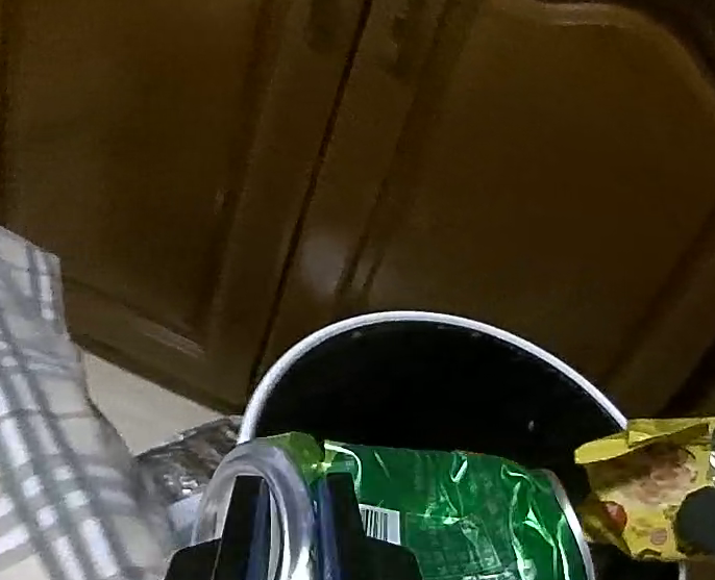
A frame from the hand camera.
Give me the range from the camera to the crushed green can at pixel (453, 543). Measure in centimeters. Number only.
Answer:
12.9
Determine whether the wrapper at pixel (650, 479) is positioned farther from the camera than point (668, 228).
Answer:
No.
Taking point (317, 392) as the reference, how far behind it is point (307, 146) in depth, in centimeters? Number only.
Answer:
32.2
